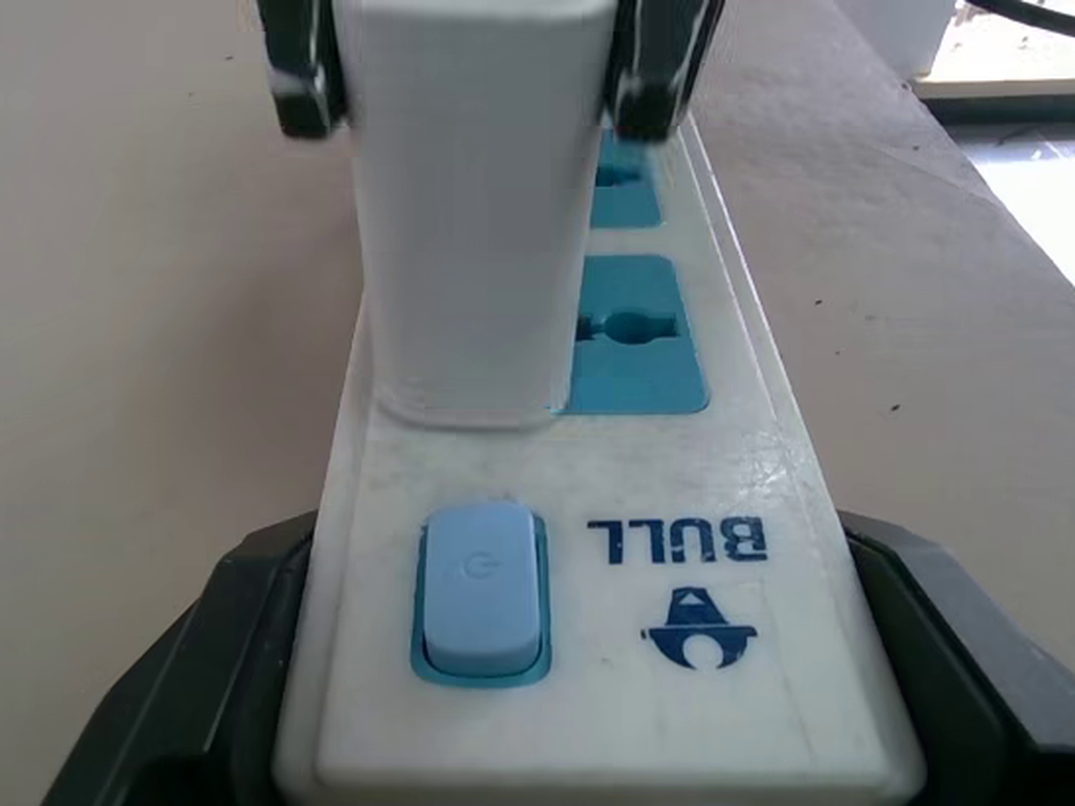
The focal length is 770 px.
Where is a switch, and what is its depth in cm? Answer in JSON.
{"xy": [480, 565], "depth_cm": 7.7}
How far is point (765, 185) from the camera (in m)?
0.196
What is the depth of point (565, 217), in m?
0.078
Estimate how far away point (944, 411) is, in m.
0.140
